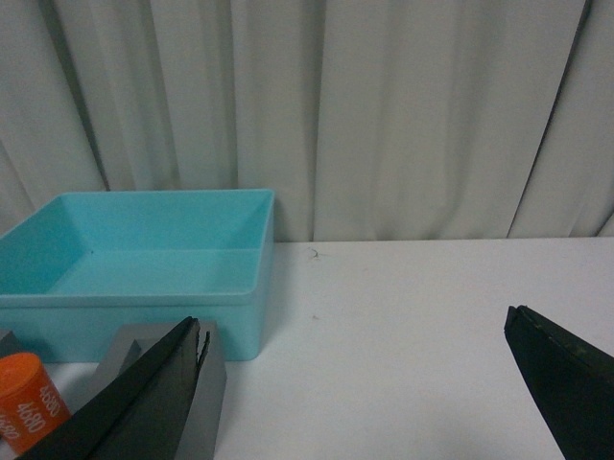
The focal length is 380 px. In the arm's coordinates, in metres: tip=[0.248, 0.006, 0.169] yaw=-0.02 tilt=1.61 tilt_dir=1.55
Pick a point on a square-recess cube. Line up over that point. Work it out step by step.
Square-recess cube: pixel (213, 393)
Going straight down, the gripper lands: below the picture
Gap right in the picture: about -0.095 m
Gap up in the picture: about 0.153 m
Picture right, in the arm's axes = (cos(yaw), sin(yaw)) = (cos(-0.02), sin(-0.02)) = (1.000, -0.020)
Picture up, in the arm's axes = (-sin(yaw), cos(yaw)) = (0.020, 1.000)
Move = gap right * picture right + gap up * picture up = -0.095 * (1.000, -0.020) + 0.153 * (0.020, 1.000) = (-0.092, 0.155) m
New position = tip + move = (0.248, 0.006) + (-0.092, 0.155) = (0.156, 0.161) m
Length of the move = sqrt((-0.092)^2 + 0.155^2) = 0.180 m
Lined up before the move (within 0.02 m)? 0.180 >= 0.02, so no
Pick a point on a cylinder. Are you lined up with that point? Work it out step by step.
Cylinder: pixel (24, 397)
Going straight down, the gripper lands: below the picture
Gap right in the picture: about -0.236 m
Gap up in the picture: about 0.125 m
Picture right, in the arm's axes = (cos(yaw), sin(yaw)) = (cos(-0.02), sin(-0.02)) = (1.000, -0.020)
Picture up, in the arm's axes = (-sin(yaw), cos(yaw)) = (0.020, 1.000)
Move = gap right * picture right + gap up * picture up = -0.236 * (1.000, -0.020) + 0.125 * (0.020, 1.000) = (-0.233, 0.130) m
New position = tip + move = (0.248, 0.006) + (-0.233, 0.130) = (0.015, 0.136) m
Length of the move = sqrt((-0.233)^2 + 0.130^2) = 0.267 m
Lined up (within 0.02 m)? 0.267 >= 0.02, so no
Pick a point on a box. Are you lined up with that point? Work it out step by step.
Box: pixel (145, 316)
Going straight down, the gripper lands: below the picture
Gap right in the picture: about -0.171 m
Gap up in the picture: about 0.213 m
Picture right, in the arm's axes = (cos(yaw), sin(yaw)) = (cos(-0.02), sin(-0.02)) = (1.000, -0.020)
Picture up, in the arm's axes = (-sin(yaw), cos(yaw)) = (0.020, 1.000)
Move = gap right * picture right + gap up * picture up = -0.171 * (1.000, -0.020) + 0.213 * (0.020, 1.000) = (-0.167, 0.216) m
New position = tip + move = (0.248, 0.006) + (-0.167, 0.216) = (0.081, 0.222) m
Length of the move = sqrt((-0.167)^2 + 0.216^2) = 0.273 m
Lined up (within 0.02 m)? 0.273 >= 0.02, so no
